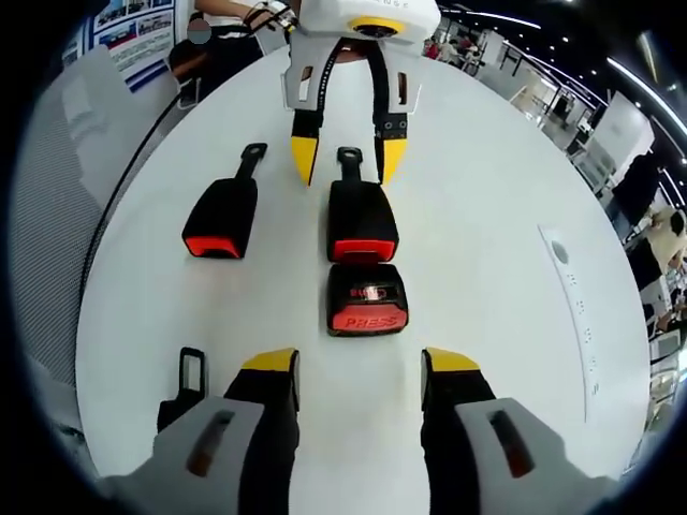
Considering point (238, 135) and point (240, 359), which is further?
point (238, 135)

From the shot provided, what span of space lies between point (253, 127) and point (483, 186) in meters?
0.336

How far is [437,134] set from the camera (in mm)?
317

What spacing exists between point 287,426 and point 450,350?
0.132 m

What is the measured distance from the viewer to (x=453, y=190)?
24.8 cm

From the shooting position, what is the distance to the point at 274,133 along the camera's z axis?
263 millimetres

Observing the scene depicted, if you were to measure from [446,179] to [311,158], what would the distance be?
0.173 meters

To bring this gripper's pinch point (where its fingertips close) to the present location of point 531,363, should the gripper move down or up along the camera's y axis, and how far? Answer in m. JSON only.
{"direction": "down", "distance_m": 0.042}

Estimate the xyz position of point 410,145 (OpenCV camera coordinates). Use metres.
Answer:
(0.082, -0.153, 0.283)

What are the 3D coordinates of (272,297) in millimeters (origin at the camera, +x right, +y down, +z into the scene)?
(-57, 30, 155)

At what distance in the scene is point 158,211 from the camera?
0.177 m

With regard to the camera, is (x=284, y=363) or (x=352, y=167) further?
(x=352, y=167)

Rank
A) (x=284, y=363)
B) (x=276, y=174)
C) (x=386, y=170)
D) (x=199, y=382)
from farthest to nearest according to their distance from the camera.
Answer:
(x=276, y=174) → (x=386, y=170) → (x=199, y=382) → (x=284, y=363)

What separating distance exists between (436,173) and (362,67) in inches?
22.48

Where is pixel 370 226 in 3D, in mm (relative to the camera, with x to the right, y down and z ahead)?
(14, -20, 161)

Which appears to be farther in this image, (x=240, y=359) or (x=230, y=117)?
(x=230, y=117)

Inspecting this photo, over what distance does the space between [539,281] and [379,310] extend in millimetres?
217

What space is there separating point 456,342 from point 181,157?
380 mm

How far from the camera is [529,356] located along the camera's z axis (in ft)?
0.500

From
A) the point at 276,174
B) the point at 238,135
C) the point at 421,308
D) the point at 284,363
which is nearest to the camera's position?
the point at 284,363

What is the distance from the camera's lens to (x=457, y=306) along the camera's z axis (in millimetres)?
172

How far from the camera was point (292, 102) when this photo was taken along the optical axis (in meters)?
0.134

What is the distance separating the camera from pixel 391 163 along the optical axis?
0.183 meters

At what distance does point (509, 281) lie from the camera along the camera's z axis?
0.193m

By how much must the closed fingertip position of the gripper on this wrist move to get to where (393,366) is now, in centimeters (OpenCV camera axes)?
(2.5, 1.5, 1.6)

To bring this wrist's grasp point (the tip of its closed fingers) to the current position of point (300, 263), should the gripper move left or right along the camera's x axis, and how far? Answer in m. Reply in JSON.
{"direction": "left", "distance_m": 0.043}

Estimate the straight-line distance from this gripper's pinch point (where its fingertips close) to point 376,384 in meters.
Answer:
0.029
